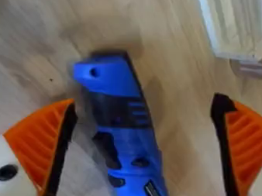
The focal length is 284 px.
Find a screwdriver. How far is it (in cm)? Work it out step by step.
Location: (120, 146)
Opposite edges: (105, 158), (155, 142)
Size in pixels = √((155 − 105)² + (158 − 142)²) = 52 px
Actual size ≈ 4.4 cm
Depth = focal length × actual size ÷ size in pixels = 284 × 4.4 ÷ 52 = 24.0 cm
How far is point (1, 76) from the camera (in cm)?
19.2
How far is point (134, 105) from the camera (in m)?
0.218
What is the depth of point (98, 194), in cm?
27.1
